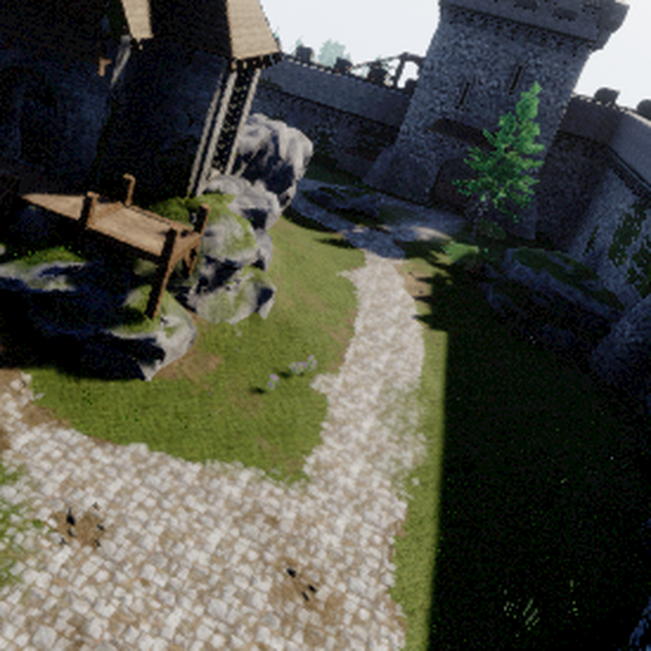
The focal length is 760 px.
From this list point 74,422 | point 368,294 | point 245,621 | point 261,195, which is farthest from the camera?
point 368,294

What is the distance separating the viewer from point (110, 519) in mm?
18748

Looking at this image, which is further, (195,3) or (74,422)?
(195,3)

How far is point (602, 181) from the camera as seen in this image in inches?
2294

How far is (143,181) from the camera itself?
28457mm

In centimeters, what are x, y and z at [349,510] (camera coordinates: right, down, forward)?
(40, 489, 2278)

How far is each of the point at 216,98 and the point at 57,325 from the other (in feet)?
34.9

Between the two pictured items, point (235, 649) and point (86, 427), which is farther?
point (86, 427)

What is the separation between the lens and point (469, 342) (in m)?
37.3

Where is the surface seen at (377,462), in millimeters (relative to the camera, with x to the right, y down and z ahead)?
(1341, 4042, 25572)

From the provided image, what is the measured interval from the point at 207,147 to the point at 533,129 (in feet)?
90.8

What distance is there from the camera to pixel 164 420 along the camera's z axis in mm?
22987

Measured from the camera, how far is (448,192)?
204 feet

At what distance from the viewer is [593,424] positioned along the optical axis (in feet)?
111

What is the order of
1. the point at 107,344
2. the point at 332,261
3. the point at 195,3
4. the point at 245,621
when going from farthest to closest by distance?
the point at 332,261 > the point at 195,3 > the point at 107,344 > the point at 245,621

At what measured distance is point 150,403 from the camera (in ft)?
76.7

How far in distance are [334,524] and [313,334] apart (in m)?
10.8

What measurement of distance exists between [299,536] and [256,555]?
1580mm

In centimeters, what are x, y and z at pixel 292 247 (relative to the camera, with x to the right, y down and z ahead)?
(-176, -396, 3824)

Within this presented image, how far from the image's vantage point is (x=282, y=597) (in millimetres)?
18985

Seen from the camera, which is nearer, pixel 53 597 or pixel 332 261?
pixel 53 597

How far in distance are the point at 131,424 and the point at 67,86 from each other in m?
11.8

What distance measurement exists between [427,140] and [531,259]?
1712 cm
